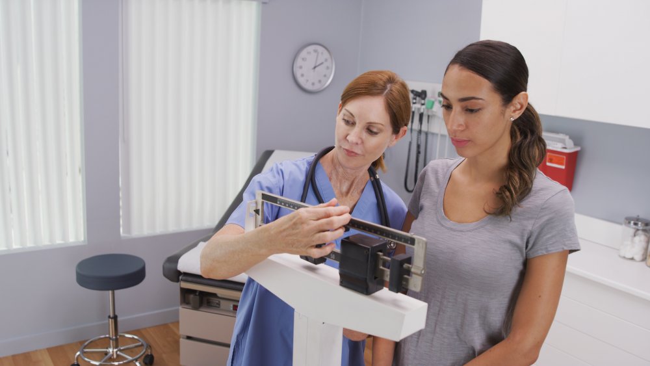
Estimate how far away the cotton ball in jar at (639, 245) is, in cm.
230.3
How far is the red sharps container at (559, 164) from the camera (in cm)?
256.8
